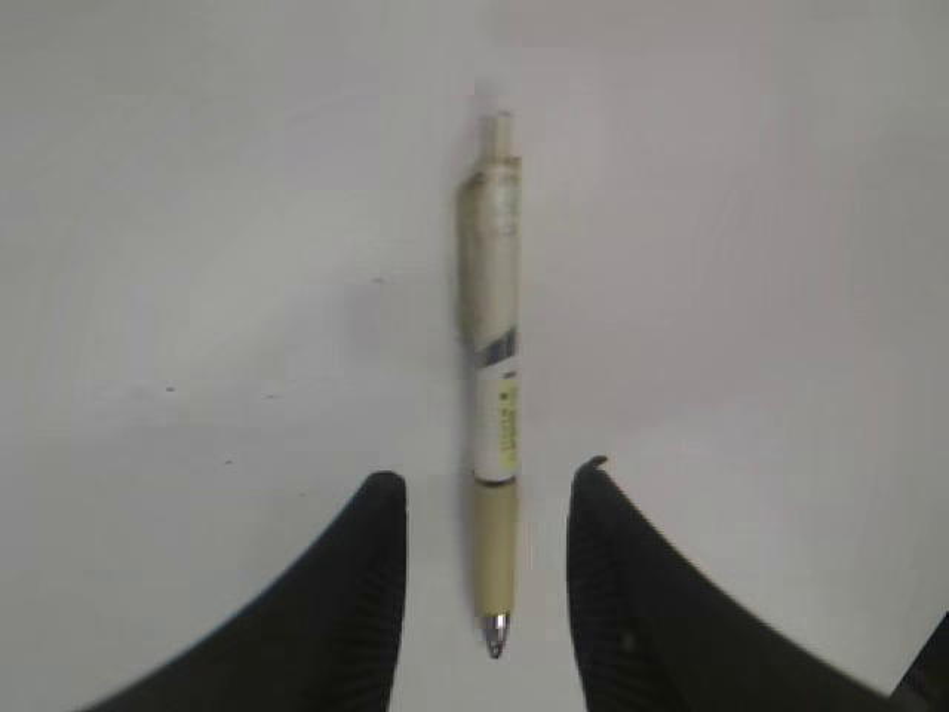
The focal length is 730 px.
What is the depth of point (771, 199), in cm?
18.7
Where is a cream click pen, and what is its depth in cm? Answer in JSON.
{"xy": [497, 399], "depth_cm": 18.8}
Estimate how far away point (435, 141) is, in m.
0.176
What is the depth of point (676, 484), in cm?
20.3
